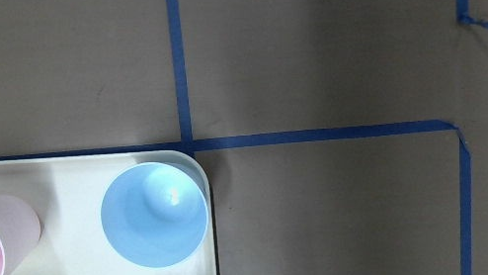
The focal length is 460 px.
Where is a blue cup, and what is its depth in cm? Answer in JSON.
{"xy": [155, 213], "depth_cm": 39.8}
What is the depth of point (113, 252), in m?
0.408
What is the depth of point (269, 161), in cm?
39.8
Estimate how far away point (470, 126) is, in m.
0.394
